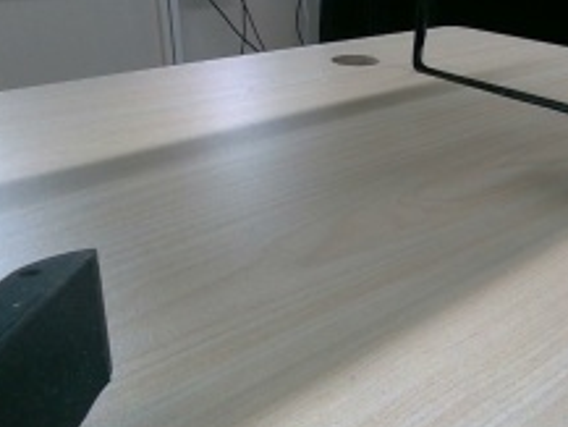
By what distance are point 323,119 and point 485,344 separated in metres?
0.250

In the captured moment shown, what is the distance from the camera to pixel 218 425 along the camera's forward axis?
0.547 ft

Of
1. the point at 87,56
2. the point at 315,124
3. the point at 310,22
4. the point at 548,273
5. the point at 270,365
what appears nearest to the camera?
the point at 270,365

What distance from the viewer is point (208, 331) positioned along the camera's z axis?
20.5cm

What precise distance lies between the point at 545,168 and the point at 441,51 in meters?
0.314

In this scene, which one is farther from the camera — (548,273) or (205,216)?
(205,216)

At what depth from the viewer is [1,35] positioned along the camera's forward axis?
1.468 meters

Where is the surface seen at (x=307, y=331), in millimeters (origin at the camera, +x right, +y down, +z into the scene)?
(9, 42, 204)

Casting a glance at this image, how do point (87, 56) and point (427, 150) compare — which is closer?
point (427, 150)

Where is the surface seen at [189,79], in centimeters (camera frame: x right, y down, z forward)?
(-8.2, -11.7, 51.0)

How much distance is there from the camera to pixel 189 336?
203 mm

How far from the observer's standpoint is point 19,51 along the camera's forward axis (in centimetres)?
150.1

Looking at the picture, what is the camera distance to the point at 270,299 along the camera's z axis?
0.220m

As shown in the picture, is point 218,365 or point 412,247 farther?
point 412,247

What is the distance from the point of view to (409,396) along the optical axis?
0.174m

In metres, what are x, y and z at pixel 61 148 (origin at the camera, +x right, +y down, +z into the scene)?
(-0.138, -0.041, 0.367)

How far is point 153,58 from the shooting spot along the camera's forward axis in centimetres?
168.3

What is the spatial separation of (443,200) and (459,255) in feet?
0.177

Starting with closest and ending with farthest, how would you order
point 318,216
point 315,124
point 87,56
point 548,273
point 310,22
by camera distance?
point 548,273 → point 318,216 → point 315,124 → point 87,56 → point 310,22

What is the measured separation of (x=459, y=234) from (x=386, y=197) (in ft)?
0.163

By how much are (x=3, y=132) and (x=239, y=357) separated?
283 mm

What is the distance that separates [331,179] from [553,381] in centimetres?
17.2

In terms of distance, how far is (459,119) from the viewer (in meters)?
0.412
